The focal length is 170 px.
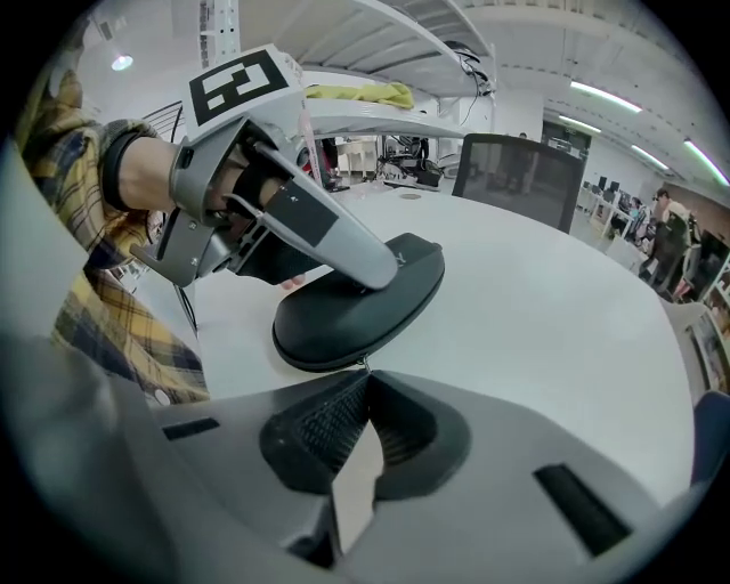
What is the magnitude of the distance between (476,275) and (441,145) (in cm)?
229.4

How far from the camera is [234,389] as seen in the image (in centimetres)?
12.7

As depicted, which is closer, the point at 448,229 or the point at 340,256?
the point at 340,256

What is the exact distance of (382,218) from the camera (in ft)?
1.15

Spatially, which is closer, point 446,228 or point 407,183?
point 446,228

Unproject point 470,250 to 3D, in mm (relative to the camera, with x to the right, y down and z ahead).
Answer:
(159, -56, 247)

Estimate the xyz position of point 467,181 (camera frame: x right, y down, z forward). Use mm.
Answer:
(401, -429, 592)

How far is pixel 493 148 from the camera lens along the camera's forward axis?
488 millimetres

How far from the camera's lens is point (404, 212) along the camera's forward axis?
364 millimetres

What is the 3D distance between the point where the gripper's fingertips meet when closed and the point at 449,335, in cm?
9.6

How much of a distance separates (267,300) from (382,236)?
0.21 meters

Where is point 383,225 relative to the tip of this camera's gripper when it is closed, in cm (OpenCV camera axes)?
(3.4, -17.2, 22.2)

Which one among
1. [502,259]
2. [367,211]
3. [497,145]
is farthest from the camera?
[497,145]

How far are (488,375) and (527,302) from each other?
0.12 m

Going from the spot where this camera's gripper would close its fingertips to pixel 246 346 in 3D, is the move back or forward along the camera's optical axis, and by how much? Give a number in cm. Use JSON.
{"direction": "forward", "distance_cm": 5.5}

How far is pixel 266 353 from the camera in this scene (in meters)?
0.16

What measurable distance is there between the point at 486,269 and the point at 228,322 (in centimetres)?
35.6

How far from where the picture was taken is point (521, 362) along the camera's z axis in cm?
12.1

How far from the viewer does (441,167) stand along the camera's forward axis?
4.495 ft

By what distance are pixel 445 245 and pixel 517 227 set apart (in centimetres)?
20.8

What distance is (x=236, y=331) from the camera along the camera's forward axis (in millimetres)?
176

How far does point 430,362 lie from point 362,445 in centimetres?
9.2

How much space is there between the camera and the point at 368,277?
102 millimetres

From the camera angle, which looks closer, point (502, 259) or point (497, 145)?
point (502, 259)

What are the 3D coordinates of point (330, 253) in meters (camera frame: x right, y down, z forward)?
(-0.021, -0.017, 0.088)

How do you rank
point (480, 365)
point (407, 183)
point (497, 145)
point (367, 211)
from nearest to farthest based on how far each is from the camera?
point (480, 365)
point (367, 211)
point (497, 145)
point (407, 183)

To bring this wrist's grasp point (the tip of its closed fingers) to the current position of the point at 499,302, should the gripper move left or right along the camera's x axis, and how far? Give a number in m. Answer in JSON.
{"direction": "right", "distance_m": 0.157}
